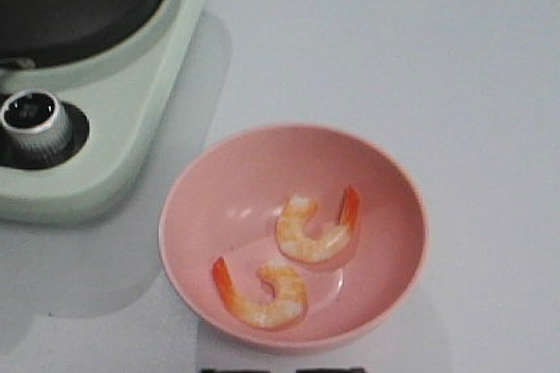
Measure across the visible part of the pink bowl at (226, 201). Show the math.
Physical span ≈ 12.8 cm
Opposite edges: (208, 320), (379, 149)
Span in the image = √((379 − 208)² + (320 − 149)²) = 242 px
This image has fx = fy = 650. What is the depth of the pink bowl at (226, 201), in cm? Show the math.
Distance = focal length × physical span ÷ span in the image = 650 × 12.8 ÷ 242 = 34.4 cm
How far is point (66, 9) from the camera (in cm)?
42.0
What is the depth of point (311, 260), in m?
0.367
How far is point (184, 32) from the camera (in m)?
0.417
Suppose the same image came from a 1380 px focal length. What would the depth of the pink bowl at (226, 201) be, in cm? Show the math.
Distance = focal length × physical span ÷ span in the image = 1380 × 12.8 ÷ 242 = 73.0 cm
